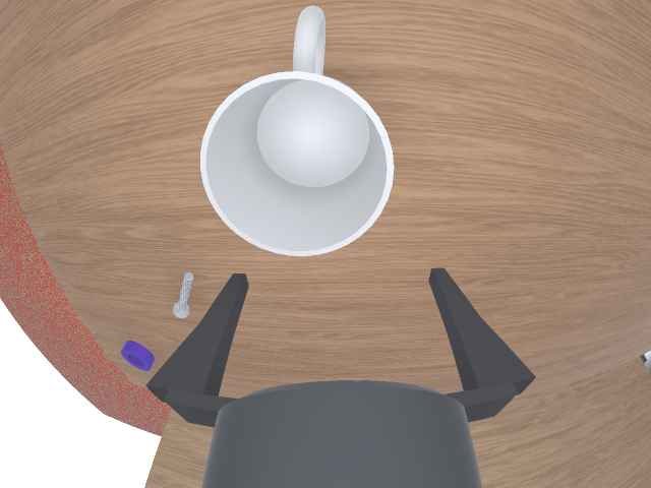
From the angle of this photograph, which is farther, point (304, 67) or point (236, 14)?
point (236, 14)

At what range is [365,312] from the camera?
285 millimetres

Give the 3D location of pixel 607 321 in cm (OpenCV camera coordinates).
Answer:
(47.5, 13.1, 29.5)

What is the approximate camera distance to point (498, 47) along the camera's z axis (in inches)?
5.59

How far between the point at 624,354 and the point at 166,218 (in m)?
0.911

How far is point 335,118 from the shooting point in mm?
181

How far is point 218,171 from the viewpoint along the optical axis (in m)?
0.131

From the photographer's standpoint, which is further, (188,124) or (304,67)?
(188,124)

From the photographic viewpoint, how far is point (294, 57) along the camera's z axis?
10.1cm

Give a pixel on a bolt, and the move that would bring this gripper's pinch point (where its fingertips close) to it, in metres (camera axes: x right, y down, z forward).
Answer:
(182, 307), offset (-0.165, 0.053, 0.139)

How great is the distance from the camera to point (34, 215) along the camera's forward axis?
244 mm

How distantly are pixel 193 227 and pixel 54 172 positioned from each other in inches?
7.93

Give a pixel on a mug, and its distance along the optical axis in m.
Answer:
(297, 156), 0.198 m

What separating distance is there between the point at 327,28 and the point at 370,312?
10.09 inches

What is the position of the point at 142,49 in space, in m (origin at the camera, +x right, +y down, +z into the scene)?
(-0.143, -0.153, 0.153)

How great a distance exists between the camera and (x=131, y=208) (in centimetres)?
23.3

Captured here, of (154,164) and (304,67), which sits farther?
(154,164)

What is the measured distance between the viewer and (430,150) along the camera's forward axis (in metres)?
0.192

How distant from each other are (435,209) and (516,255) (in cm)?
10.8
